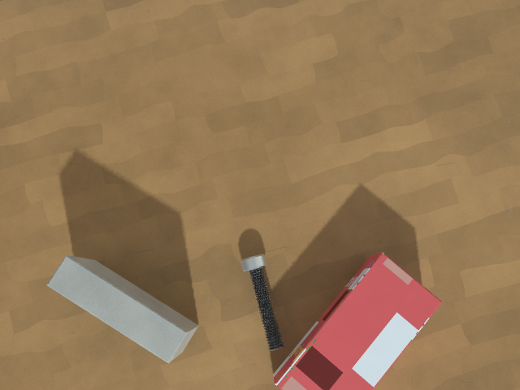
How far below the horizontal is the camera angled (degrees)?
81°
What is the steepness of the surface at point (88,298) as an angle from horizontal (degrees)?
0°
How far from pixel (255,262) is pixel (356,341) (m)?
0.089 metres
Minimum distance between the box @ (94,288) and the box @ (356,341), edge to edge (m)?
0.065 metres
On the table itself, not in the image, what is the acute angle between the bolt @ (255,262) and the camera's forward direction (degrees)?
15°
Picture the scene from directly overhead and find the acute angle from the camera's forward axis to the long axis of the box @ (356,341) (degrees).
41°
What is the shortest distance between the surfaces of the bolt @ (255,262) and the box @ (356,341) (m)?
0.007 metres
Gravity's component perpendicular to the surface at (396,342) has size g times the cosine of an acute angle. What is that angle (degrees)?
0°
